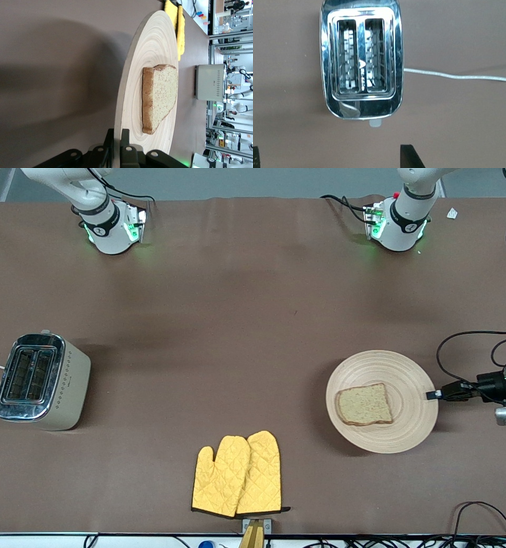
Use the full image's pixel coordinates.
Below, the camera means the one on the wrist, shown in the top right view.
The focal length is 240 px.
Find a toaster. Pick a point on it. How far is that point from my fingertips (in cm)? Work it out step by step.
Where the fingertips would meet: at (330, 150), depth ≈ 16.4 cm
Toaster: at (361, 55), depth ≈ 45.1 cm
Ahead = object depth - fingertip depth = 45.1 - 16.4 = 28.7 cm
Right of the fingertips ≈ 4.0 cm
Down from the fingertips ≈ -7.4 cm
Straight-line distance = √(ahead² + right² + down²) = √(28.7² + 4.0² + (-7.4)²) = 29.9 cm
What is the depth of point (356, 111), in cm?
46.1
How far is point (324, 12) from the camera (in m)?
0.442
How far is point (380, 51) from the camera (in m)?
0.478
